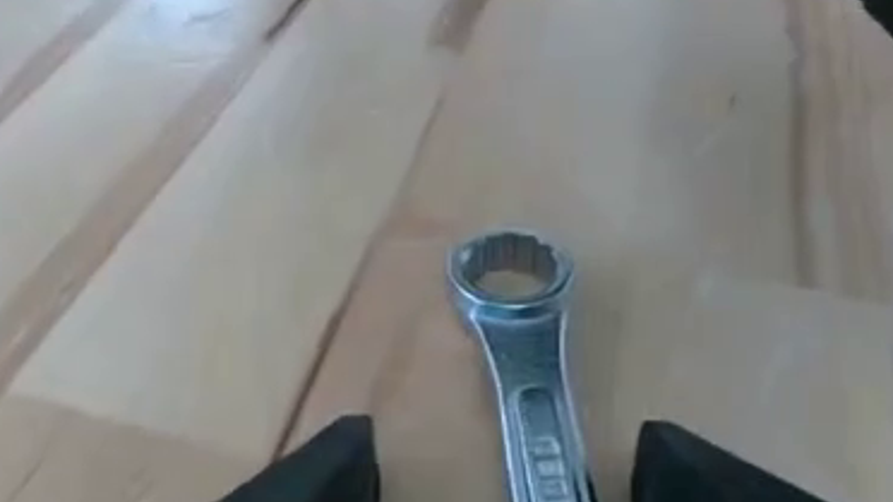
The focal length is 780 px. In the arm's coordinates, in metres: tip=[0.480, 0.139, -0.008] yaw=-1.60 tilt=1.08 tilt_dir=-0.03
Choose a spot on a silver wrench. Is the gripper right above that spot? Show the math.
Silver wrench: pixel (541, 488)
Where the gripper would land: (505, 455)
Offset right in the image ≈ 0.002 m
Offset up in the image ≈ -0.010 m
Image right, in the arm's axes = (cos(yaw), sin(yaw)) = (cos(-1.60), sin(-1.60)) = (-0.029, -1.000)
Image up, in the arm's axes = (-sin(yaw), cos(yaw)) = (1.000, -0.029)
Move = offset right · image right + offset up · image up = 0.002 · (-0.029, -1.000) + (-0.010) · (1.000, -0.029) = (-0.010, -0.002) m
New position = tip + move = (0.480, 0.139) + (-0.010, -0.002) = (0.470, 0.137) m
Length of the move = √((-0.010)² + (-0.002)²) = 0.010 m
Lined up (within 0.02 m)? 0.010 < 0.02, so yes
